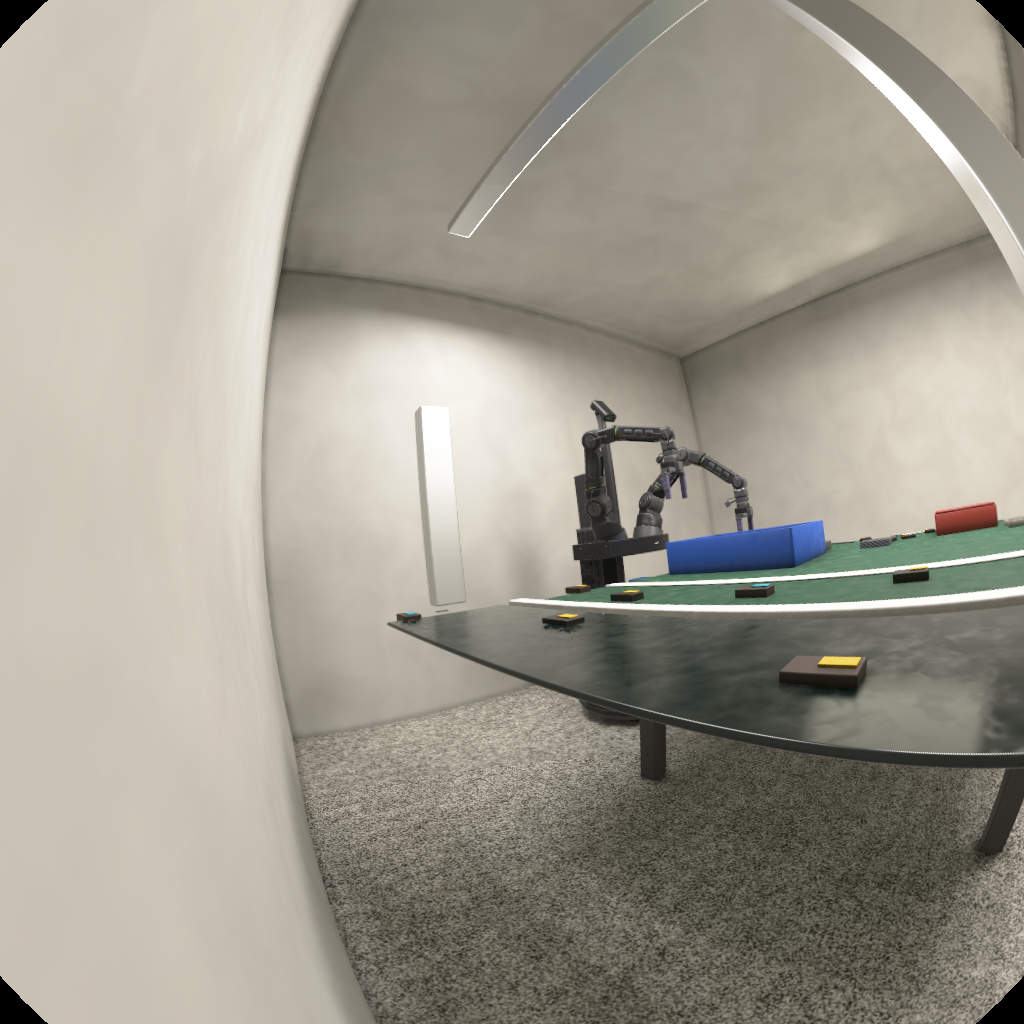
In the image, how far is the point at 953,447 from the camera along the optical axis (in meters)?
1.790

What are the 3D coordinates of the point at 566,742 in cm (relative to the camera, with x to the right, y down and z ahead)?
(24.3, 102.7, 165.2)

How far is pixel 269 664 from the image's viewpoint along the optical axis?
119.2 centimetres

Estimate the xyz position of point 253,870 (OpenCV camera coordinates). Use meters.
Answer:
(-0.223, 0.309, 0.213)

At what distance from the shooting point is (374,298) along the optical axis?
2.310 metres

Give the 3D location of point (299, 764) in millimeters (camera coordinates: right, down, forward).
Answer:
(-958, 1138, 1467)

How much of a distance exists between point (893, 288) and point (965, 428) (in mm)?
1246

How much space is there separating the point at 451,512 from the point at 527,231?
69.74 inches

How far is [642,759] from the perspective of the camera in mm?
1256

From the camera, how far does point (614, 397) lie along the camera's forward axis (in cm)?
331.9

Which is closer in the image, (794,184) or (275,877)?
(275,877)

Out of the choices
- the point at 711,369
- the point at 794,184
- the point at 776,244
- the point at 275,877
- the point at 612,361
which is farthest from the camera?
the point at 711,369

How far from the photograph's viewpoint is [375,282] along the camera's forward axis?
232.4cm

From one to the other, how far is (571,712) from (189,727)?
2.090 meters

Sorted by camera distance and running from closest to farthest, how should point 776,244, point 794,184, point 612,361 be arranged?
point 794,184
point 776,244
point 612,361

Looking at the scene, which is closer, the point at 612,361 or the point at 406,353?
the point at 406,353

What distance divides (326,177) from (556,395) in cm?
212.4

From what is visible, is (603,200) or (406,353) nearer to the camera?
(603,200)

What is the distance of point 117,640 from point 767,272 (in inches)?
142.03

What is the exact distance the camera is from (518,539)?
8.622 ft

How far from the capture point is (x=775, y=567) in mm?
1155

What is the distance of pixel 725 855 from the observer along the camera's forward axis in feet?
2.388

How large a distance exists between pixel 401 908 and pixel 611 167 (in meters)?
2.968
